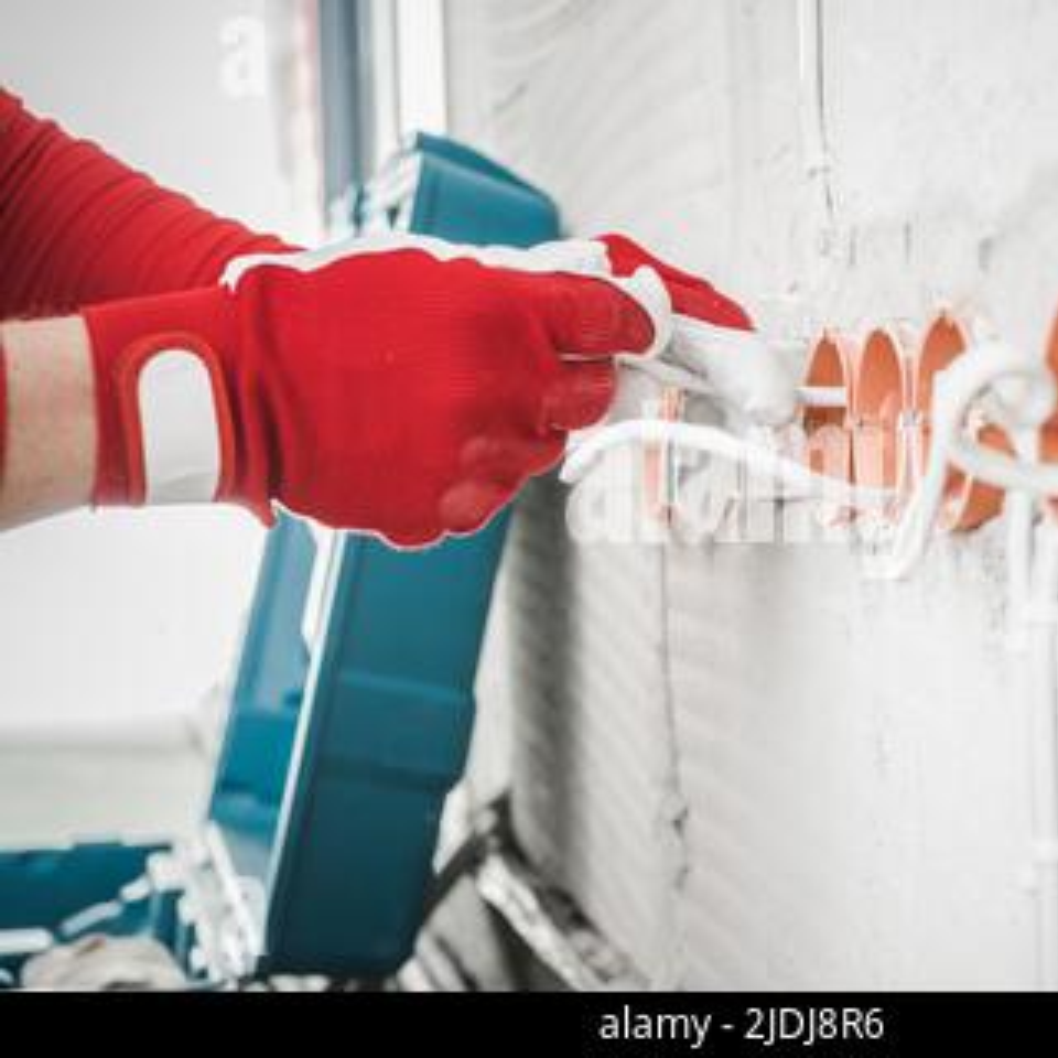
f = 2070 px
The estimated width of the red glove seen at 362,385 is 4.5 inches.
